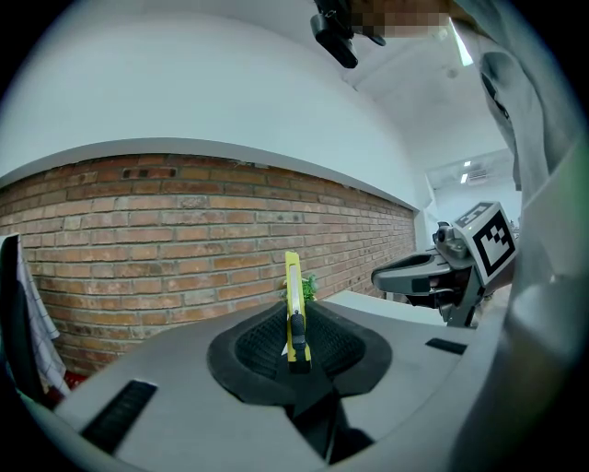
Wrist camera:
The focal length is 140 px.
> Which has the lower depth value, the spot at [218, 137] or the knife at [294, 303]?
The knife at [294, 303].
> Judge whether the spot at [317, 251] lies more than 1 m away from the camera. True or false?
False.
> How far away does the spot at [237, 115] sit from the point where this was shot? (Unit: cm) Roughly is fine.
43 cm.
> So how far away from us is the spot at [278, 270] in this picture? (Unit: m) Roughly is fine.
0.63 m.
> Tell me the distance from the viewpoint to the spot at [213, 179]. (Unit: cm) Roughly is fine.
51 cm.
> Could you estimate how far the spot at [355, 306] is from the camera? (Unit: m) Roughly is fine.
0.68 m.
